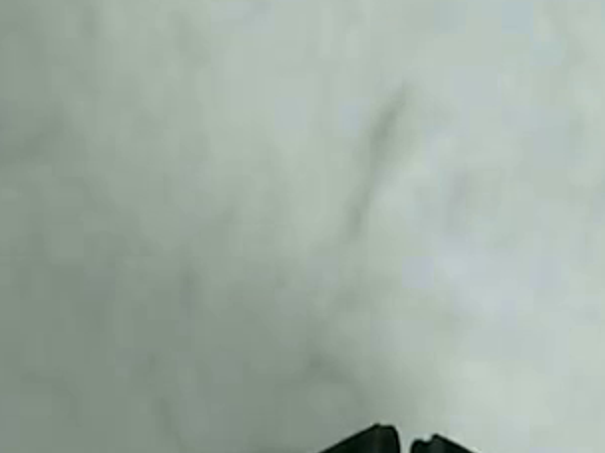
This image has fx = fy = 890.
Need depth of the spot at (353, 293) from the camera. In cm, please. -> I'd say 16.0 centimeters.
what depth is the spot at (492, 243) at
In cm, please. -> It's 16.3 centimeters away.
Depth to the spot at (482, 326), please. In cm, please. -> The depth is 16.1 centimeters.
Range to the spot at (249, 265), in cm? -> Close to 15.9 centimeters.
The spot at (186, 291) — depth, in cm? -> I'd say 15.8 centimeters.
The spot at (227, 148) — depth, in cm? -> About 16.2 centimeters from the camera.
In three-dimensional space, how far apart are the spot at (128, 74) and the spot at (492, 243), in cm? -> roughly 6.9 centimeters
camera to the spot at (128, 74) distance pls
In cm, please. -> Close to 16.3 centimeters.
